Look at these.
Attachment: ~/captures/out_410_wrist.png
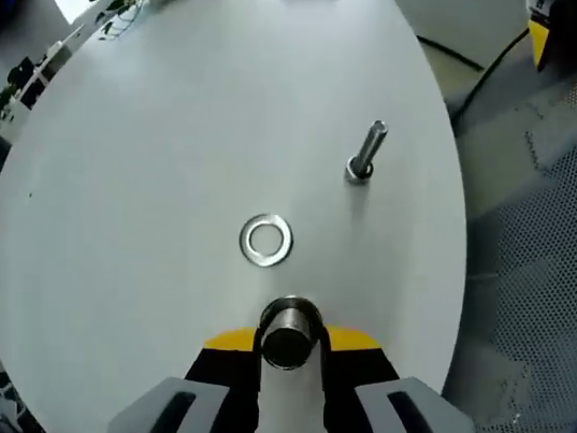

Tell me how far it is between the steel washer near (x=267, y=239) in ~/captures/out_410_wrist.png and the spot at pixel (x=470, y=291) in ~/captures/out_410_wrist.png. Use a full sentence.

Going straight from the steel washer near (x=267, y=239) in ~/captures/out_410_wrist.png to the spot at pixel (x=470, y=291) in ~/captures/out_410_wrist.png covers 7.4 inches.

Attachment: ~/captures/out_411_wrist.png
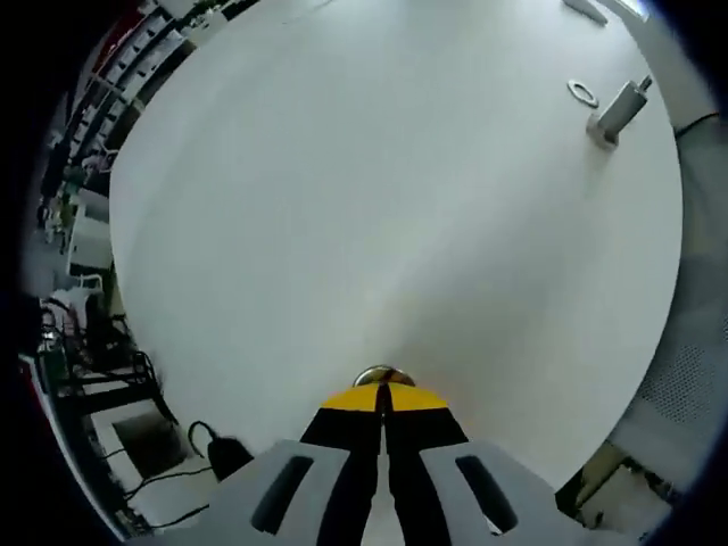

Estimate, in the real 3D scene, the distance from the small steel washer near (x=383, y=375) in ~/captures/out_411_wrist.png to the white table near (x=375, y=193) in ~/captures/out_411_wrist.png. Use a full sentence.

The distance of the small steel washer near (x=383, y=375) in ~/captures/out_411_wrist.png from the white table near (x=375, y=193) in ~/captures/out_411_wrist.png is about 4.3 inches.

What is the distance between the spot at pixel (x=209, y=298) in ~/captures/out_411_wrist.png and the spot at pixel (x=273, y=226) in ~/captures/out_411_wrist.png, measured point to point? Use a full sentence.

A straight line from the spot at pixel (x=209, y=298) in ~/captures/out_411_wrist.png to the spot at pixel (x=273, y=226) in ~/captures/out_411_wrist.png would be 3.4 inches long.

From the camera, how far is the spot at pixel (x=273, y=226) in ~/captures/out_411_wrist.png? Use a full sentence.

The picture puts the spot at pixel (x=273, y=226) in ~/captures/out_411_wrist.png at a depth of 6.2 inches.

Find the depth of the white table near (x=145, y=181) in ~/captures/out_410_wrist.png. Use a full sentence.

In camera coordinates, the white table near (x=145, y=181) in ~/captures/out_410_wrist.png has a depth of 7.1 inches.

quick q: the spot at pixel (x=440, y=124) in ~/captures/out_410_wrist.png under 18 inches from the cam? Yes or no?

yes

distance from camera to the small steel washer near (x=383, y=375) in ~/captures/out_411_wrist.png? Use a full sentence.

Measured from the camera, the small steel washer near (x=383, y=375) in ~/captures/out_411_wrist.png is 5.2 inches away.

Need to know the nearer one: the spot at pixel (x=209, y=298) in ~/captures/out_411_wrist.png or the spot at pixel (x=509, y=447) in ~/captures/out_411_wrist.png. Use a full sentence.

Of the spot at pixel (x=509, y=447) in ~/captures/out_411_wrist.png and the spot at pixel (x=209, y=298) in ~/captures/out_411_wrist.png, the one nearer the lens is the spot at pixel (x=509, y=447) in ~/captures/out_411_wrist.png.

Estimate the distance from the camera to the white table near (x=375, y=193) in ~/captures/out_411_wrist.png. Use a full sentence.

The estimated depth of the white table near (x=375, y=193) in ~/captures/out_411_wrist.png from the camera is 5.7 inches.

